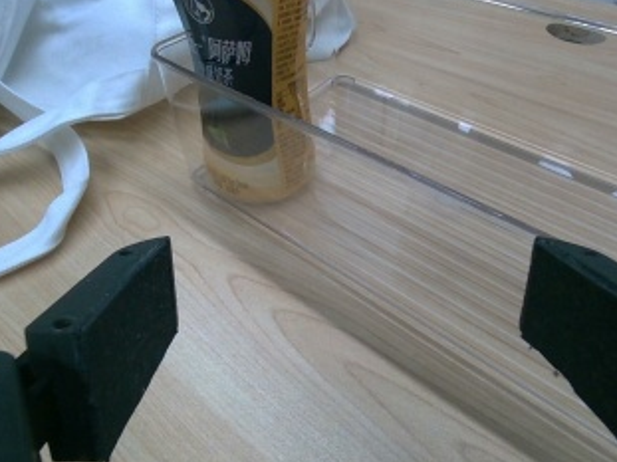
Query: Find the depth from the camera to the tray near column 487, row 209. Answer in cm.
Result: 12.1 cm
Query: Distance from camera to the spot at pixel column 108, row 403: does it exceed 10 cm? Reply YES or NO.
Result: NO
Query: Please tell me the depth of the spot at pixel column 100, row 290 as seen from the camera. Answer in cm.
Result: 7.3 cm
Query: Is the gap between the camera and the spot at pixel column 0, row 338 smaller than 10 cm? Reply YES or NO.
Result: NO
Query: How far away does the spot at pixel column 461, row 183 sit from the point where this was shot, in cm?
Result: 24.5 cm
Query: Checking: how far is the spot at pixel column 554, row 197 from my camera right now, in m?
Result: 0.237 m
